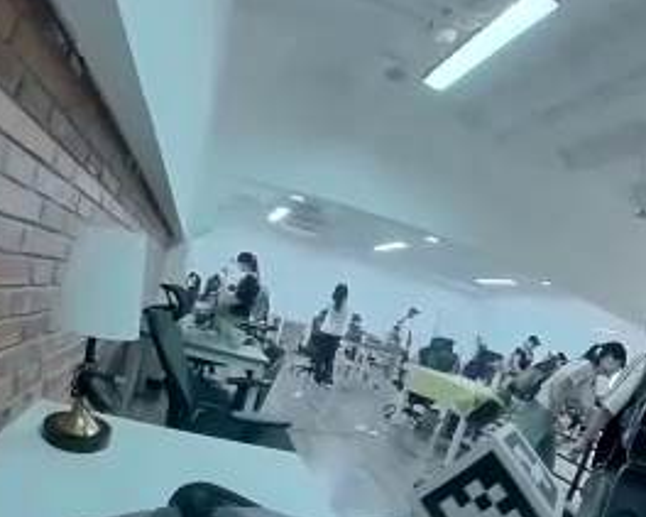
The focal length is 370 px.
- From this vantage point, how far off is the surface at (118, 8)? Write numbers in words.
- seventeen inches
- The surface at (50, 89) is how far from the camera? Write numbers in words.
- twenty inches
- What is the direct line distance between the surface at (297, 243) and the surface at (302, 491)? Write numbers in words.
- one hundred fifty-five inches
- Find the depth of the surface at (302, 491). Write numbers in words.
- twenty-four inches
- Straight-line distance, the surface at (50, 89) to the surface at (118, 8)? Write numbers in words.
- eight inches
